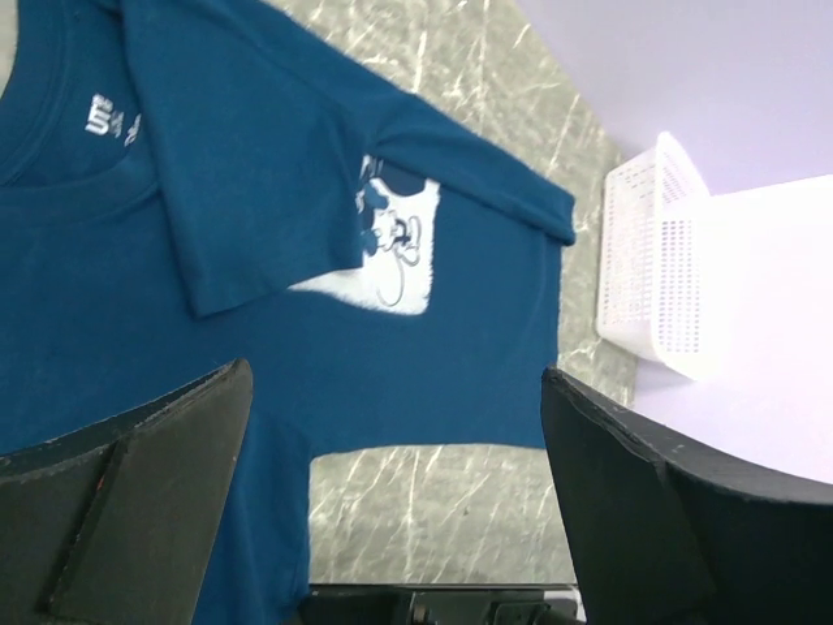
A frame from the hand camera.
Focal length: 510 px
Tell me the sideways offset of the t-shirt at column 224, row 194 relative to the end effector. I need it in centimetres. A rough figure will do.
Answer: Left by 13 centimetres.
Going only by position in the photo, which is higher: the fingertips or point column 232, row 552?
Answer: The fingertips.
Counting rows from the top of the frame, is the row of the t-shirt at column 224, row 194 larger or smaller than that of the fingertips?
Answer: Smaller.
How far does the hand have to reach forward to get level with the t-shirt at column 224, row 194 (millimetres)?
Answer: 208 millimetres.
